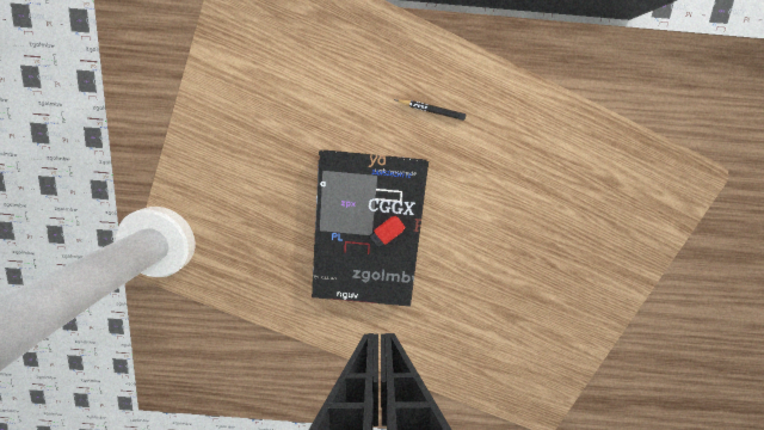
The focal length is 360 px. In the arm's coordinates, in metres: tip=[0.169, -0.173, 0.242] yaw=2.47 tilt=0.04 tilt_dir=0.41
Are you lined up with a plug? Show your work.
Plug: pixel (387, 231)
Going straight down, the gripper lands at: (383, 199)
Offset right in the image: about 0.005 m
Offset up in the image: about -0.035 m
Image right, in the arm's axes = (cos(yaw), sin(yaw)) = (cos(2.47), sin(2.47)) = (-0.783, 0.622)
Image up, in the arm's axes = (-sin(yaw), cos(yaw)) = (-0.622, -0.783)
Move = offset right * image right + offset up * image up = 0.005 * (-0.783, 0.622) + (-0.035) * (-0.622, -0.783) = (0.018, 0.031) m
New position = tip + move = (0.169, -0.173) + (0.018, 0.031) = (0.187, -0.142) m
Length of the move = sqrt(0.018^2 + 0.031^2) = 0.036 m
Lined up (within 0.02 m)? 0.036 >= 0.02, so no
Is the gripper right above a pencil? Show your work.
Pencil: pixel (433, 109)
Going straight down, the gripper lands at: (383, 199)
Offset right in the image: about 0.057 m
Offset up in the image: about 0.104 m
Image right, in the arm's axes = (cos(yaw), sin(yaw)) = (cos(2.47), sin(2.47)) = (-0.783, 0.622)
Image up, in the arm's axes = (-sin(yaw), cos(yaw)) = (-0.622, -0.783)
Move = offset right * image right + offset up * image up = 0.057 * (-0.783, 0.622) + 0.104 * (-0.622, -0.783) = (-0.109, -0.046) m
New position = tip + move = (0.169, -0.173) + (-0.109, -0.046) = (0.060, -0.219) m
Length of the move = sqrt((-0.109)^2 + (-0.046)^2) = 0.118 m
Lined up (within 0.02 m)? 0.118 >= 0.02, so no
